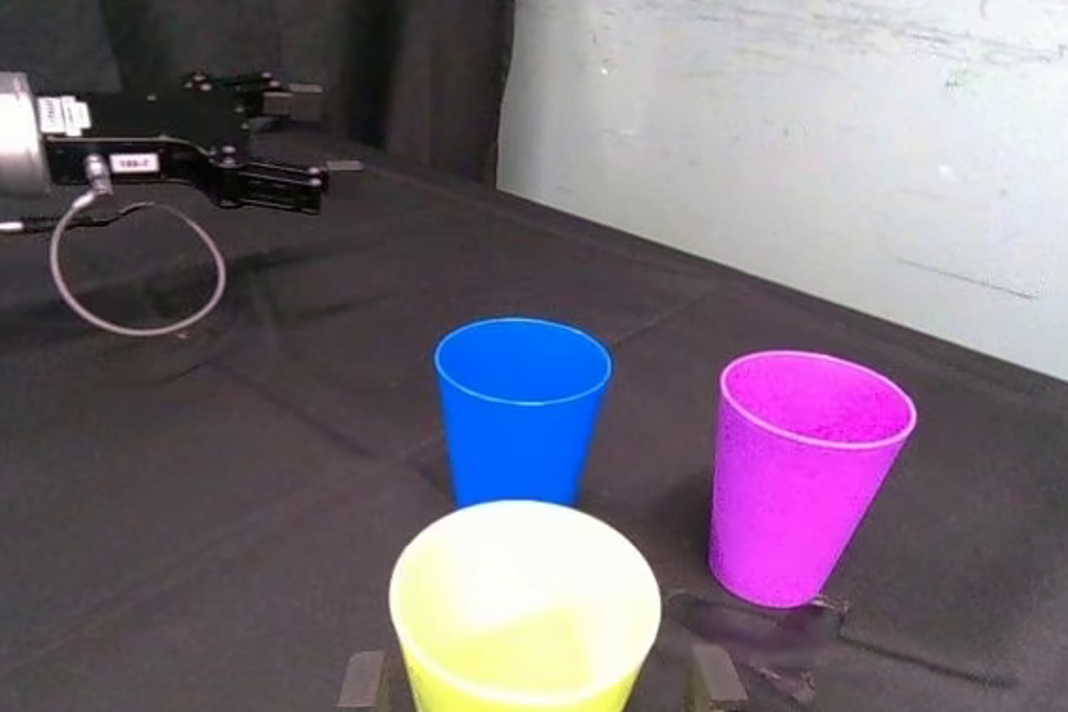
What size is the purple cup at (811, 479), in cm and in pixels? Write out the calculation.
Actual size ≈ 9.4 cm
Opposite edges: (800, 604), (822, 355)
Apparent size = √((822 - 800)² + (604 - 355)²) = 250 px
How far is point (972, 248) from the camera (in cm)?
66.6
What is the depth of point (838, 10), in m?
0.68
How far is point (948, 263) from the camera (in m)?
0.69
